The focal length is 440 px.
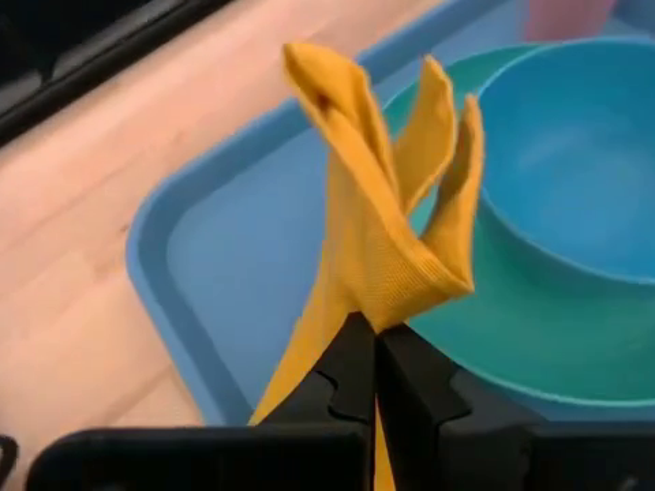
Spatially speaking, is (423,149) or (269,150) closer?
(423,149)

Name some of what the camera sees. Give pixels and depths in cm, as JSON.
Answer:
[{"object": "napkin", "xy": [380, 303], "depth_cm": 9.2}]

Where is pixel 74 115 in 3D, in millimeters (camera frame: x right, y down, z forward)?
(-248, -128, 431)

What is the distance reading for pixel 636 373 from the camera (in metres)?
0.222

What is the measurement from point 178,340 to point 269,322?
56 millimetres

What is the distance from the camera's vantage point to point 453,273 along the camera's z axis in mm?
86

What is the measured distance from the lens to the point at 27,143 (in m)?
0.422

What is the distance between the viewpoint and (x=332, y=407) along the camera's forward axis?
0.062m

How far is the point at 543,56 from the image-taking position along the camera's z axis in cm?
23.6

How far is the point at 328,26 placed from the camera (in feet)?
1.386

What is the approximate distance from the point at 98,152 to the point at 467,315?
1.127ft

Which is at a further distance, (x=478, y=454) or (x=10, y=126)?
(x=10, y=126)

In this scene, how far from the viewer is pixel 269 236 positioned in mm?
314

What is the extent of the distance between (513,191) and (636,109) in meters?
0.080

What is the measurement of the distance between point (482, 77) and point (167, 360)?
0.288m

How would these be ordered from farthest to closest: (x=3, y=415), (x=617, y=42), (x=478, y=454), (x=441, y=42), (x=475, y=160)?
(x=441, y=42) > (x=3, y=415) > (x=617, y=42) > (x=475, y=160) > (x=478, y=454)

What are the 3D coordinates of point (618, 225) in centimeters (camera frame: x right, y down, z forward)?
(17.0, -1.1, 25.7)

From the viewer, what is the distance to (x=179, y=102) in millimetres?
409
